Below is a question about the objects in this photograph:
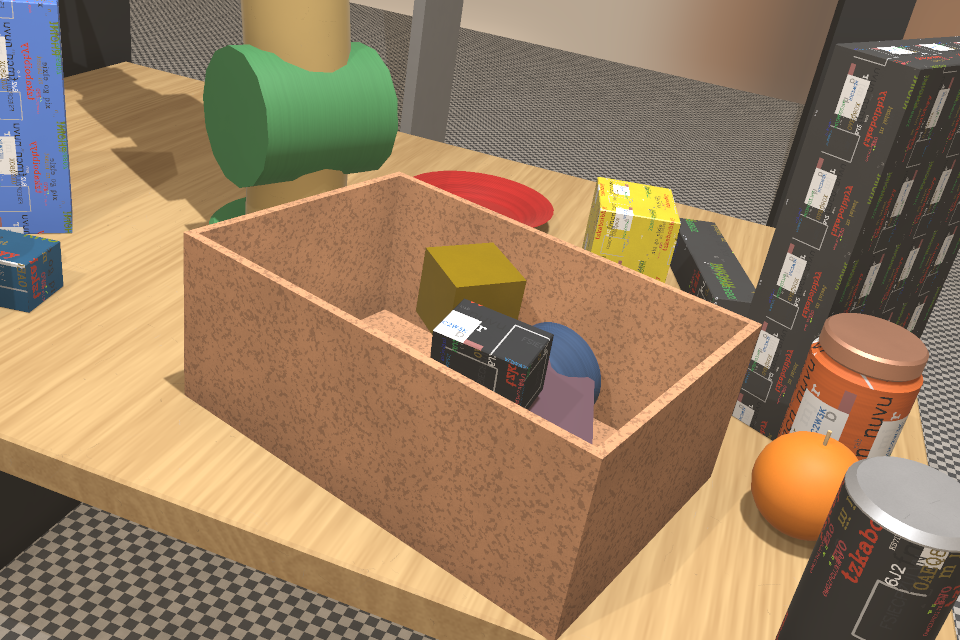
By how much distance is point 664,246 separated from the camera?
0.710 m

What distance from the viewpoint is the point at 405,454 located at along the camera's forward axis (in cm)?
50.2

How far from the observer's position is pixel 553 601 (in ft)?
1.538

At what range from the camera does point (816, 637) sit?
453 millimetres

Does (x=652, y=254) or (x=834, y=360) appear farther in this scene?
(x=652, y=254)

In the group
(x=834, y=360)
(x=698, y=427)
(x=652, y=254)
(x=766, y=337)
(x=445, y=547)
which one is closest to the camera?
(x=445, y=547)

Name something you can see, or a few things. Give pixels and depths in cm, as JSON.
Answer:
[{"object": "jar", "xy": [858, 384], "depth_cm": 57.7}, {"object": "box", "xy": [861, 211], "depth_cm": 58.9}]

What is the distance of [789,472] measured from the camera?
21.84 inches

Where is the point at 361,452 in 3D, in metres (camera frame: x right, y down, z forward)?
(-0.068, 0.076, 0.525)

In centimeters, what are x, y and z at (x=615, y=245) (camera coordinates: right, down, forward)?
(10.5, -5.8, 71.3)

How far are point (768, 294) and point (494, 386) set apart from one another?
0.238 metres

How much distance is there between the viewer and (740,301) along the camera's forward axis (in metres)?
0.791

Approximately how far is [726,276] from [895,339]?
0.246 m

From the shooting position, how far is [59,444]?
0.557 m

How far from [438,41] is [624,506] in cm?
256.7

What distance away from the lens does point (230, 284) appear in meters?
0.550

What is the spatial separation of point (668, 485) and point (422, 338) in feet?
0.840

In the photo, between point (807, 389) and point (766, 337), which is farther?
point (766, 337)
